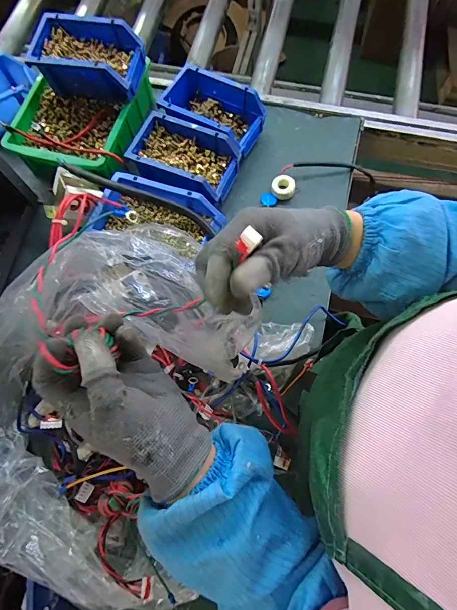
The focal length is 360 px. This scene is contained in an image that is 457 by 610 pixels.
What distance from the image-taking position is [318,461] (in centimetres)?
25.9

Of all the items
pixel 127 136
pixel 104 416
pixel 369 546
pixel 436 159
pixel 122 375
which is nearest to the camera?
pixel 369 546

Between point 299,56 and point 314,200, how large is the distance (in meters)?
1.347

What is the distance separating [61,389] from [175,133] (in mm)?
480

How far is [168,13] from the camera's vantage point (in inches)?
62.98

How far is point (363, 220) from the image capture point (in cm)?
31.9

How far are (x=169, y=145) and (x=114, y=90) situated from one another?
117 mm

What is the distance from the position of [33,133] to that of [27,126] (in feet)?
0.084

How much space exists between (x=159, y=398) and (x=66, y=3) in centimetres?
185.9

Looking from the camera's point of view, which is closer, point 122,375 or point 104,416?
point 104,416

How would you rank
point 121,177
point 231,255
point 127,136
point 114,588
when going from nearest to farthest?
1. point 231,255
2. point 114,588
3. point 121,177
4. point 127,136

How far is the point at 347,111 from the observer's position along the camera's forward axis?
0.677 m

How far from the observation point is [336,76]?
767 millimetres

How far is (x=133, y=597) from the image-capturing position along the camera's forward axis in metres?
0.403

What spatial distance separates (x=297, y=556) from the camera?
275 millimetres

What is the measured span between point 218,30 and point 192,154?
0.406 m

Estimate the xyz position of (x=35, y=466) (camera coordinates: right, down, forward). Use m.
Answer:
(-0.237, 0.199, 0.438)

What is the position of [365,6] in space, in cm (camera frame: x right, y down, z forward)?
(59.6, -129.7, 155.6)

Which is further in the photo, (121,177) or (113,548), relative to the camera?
(121,177)

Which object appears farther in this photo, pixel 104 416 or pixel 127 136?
pixel 127 136

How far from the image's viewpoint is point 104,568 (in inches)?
15.77

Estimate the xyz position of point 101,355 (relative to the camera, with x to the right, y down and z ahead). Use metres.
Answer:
(-0.092, 0.036, 0.256)

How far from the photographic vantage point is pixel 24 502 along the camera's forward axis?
1.367ft
